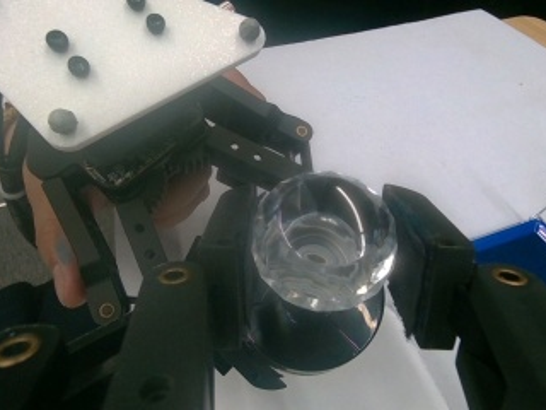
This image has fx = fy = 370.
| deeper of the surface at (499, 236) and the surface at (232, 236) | the surface at (499, 236) |
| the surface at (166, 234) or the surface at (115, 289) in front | the surface at (115, 289) |
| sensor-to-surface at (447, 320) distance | 3.0 inches |
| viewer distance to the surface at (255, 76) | 15.7 inches |
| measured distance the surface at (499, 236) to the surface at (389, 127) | 5.6 inches |
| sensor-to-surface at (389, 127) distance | 13.2 inches |
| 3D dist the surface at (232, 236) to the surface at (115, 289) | 2.7 inches |
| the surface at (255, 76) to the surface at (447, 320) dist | 14.3 inches |
